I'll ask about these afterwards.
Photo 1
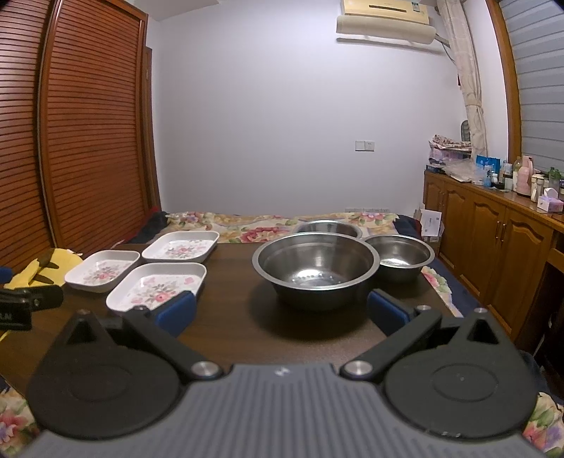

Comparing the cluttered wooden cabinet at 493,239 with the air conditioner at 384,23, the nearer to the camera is the cluttered wooden cabinet.
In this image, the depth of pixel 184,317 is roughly 0.1 metres.
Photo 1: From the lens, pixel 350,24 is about 1.6 metres away.
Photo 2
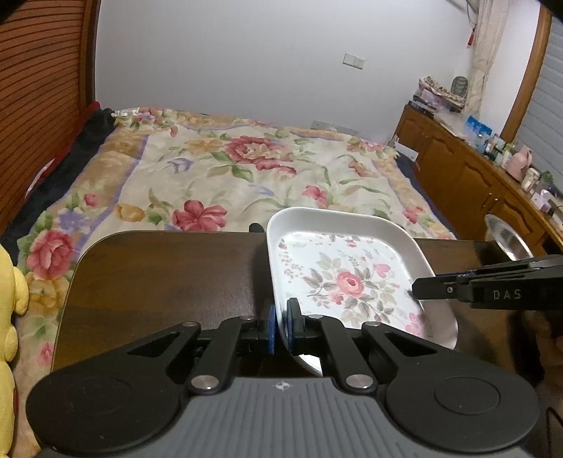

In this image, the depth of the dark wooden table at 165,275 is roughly 0.2 metres.
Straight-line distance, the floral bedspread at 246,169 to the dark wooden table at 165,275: 0.7 metres.
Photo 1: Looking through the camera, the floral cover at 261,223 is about 1.5 metres away.
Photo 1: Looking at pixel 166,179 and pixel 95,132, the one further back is pixel 166,179.
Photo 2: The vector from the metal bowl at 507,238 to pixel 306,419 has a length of 0.5 metres.
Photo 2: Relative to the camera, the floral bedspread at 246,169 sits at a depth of 0.8 metres.
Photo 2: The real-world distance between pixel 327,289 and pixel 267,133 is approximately 1.0 metres.
